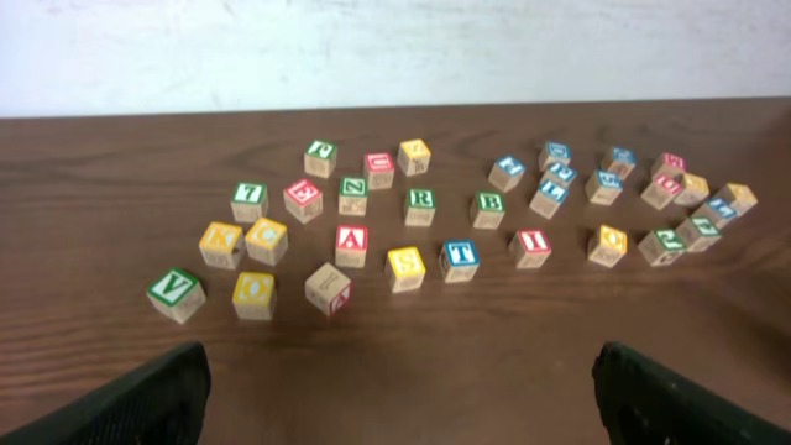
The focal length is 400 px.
How far off is the green-faced cube at x=422, y=198 from the hand's fingertips?
Answer: Approx. 14 inches
How far off is the yellow-faced cube at x=253, y=292 from the hand's fingertips?
Answer: Approx. 11 inches
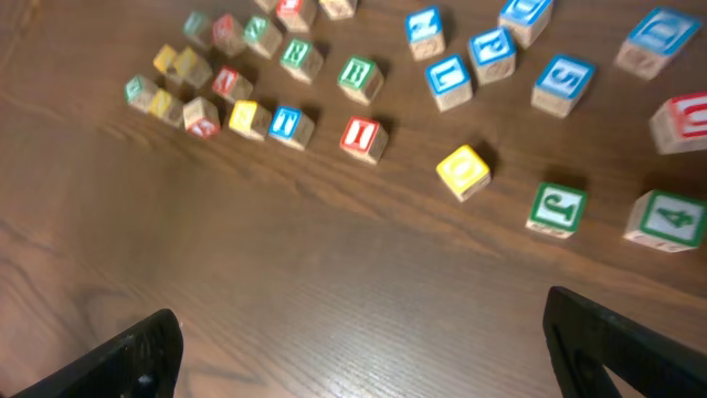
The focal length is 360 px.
How far off is the green-faced cube at x=558, y=206 from the hand's fingertips?
Answer: Approx. 8 inches
How far off is the yellow-faced cube at x=462, y=169 from the hand's fingertips?
Answer: Approx. 8 inches
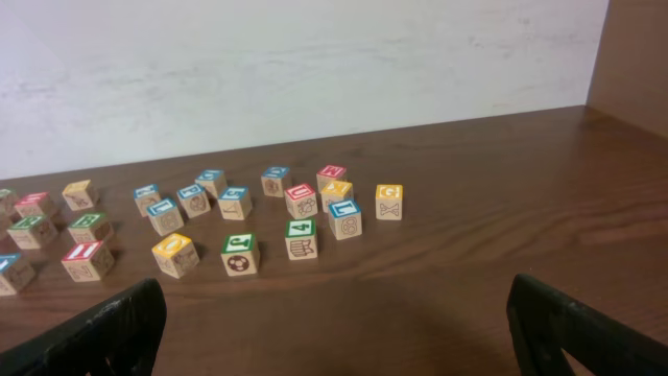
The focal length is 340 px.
How far off is the yellow-faced cube at x=388, y=191 from the hand's fingertips?
Answer: Approx. 12 inches
How far off is the green-faced cube at x=240, y=254 from the hand's fingertips?
Answer: Approx. 10 inches
